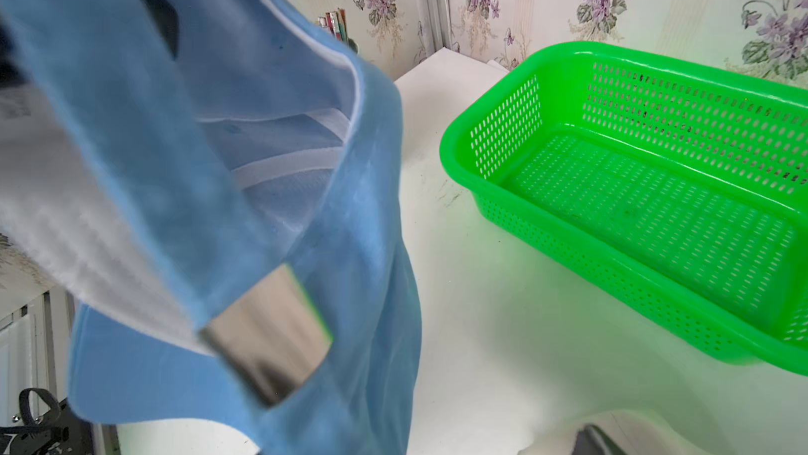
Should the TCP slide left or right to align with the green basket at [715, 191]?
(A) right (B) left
A

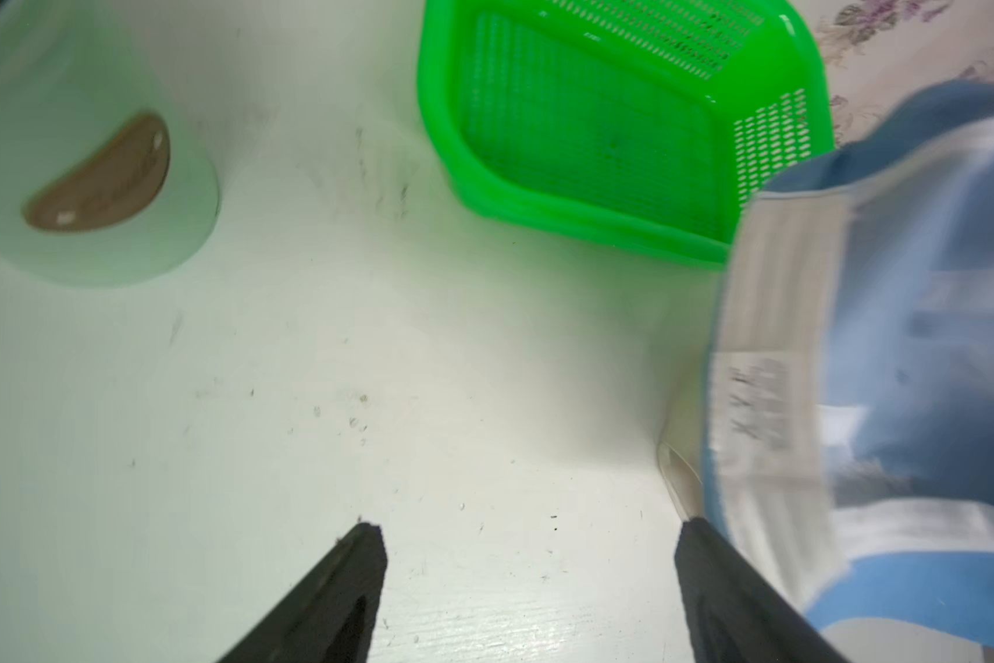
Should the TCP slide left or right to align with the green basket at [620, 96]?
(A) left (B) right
B

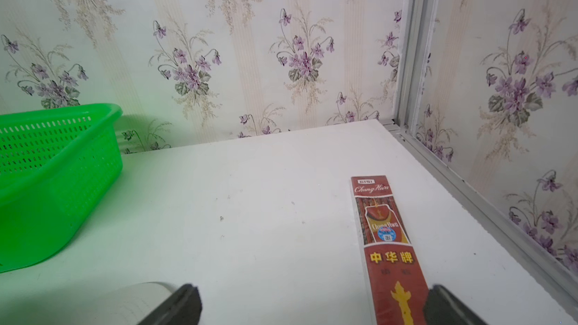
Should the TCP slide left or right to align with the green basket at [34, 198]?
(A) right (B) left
B

